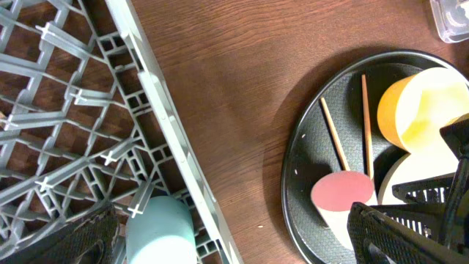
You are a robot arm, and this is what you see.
Identify the one nearer the gripper fingertips: the yellow bowl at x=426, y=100 or the round black tray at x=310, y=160. Should be the round black tray.
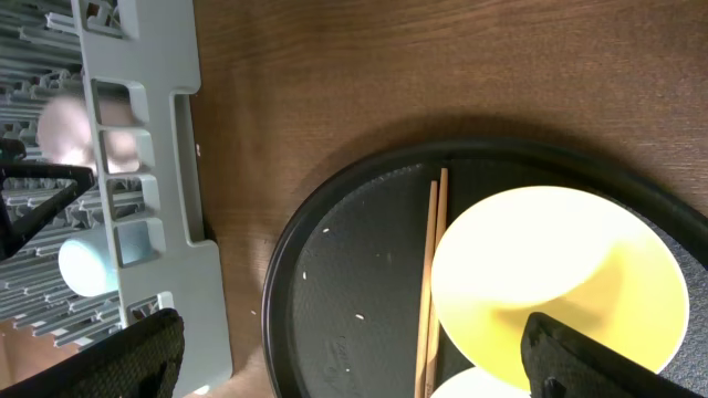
Identify the one nearer the gripper fingertips: the round black tray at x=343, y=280 or the yellow bowl at x=549, y=238. Should be the yellow bowl.
